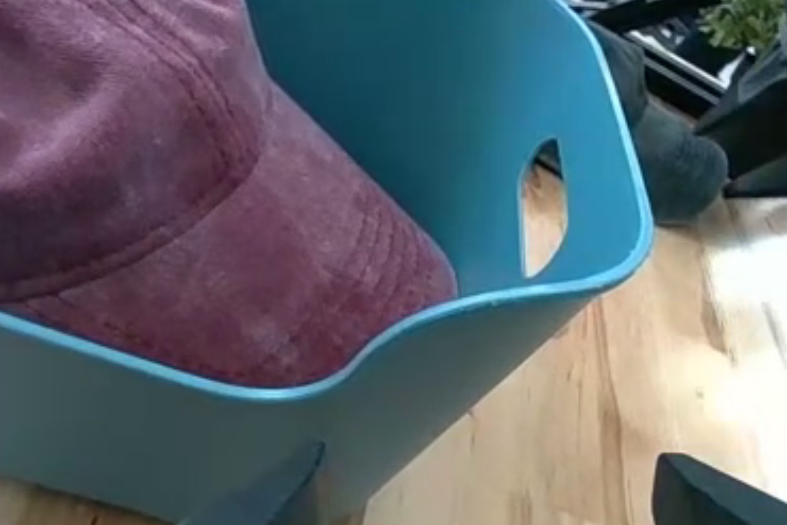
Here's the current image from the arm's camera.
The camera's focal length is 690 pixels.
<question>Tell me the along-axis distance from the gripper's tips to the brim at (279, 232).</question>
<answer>The brim at (279, 232): 7.6 cm.</answer>
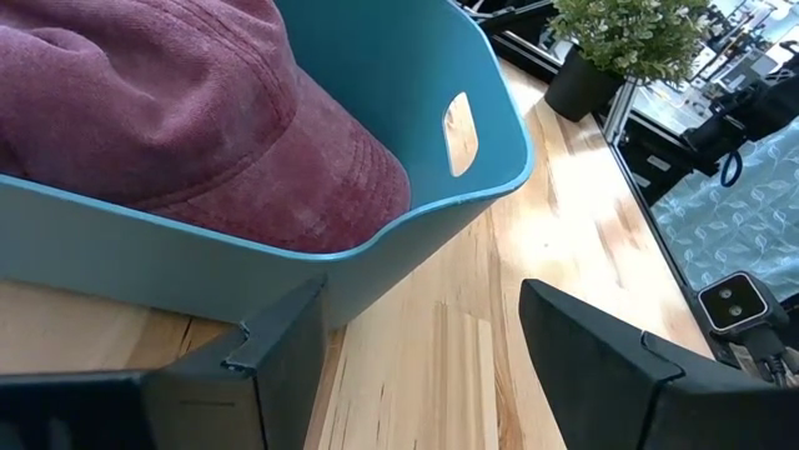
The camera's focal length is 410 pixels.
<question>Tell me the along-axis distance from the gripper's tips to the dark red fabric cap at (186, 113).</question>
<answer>The dark red fabric cap at (186, 113): 3.8 cm.</answer>
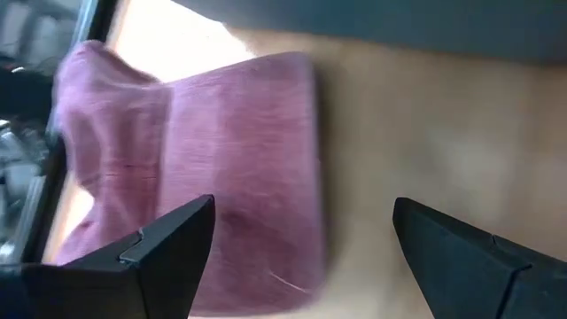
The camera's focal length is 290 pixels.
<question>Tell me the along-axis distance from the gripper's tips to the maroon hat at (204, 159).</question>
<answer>The maroon hat at (204, 159): 2.3 cm.</answer>
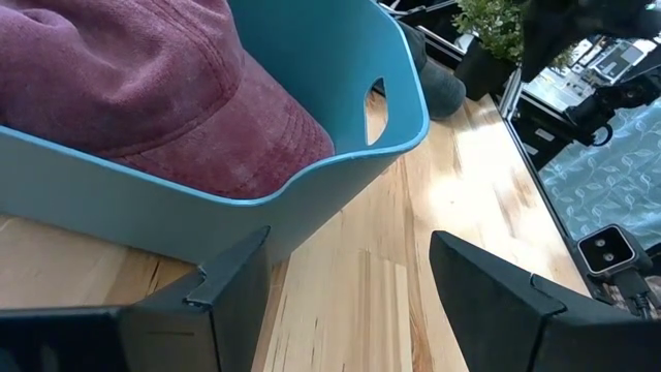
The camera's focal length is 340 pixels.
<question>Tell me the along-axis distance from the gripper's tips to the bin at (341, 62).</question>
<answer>The bin at (341, 62): 15.2 cm.</answer>
